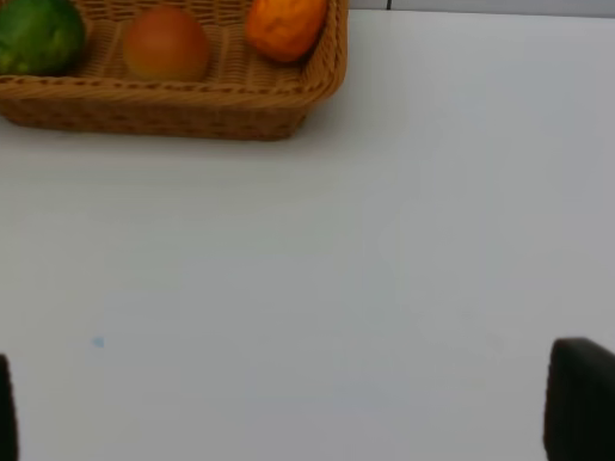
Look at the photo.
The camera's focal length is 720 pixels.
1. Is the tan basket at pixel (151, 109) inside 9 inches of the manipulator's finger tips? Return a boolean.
false
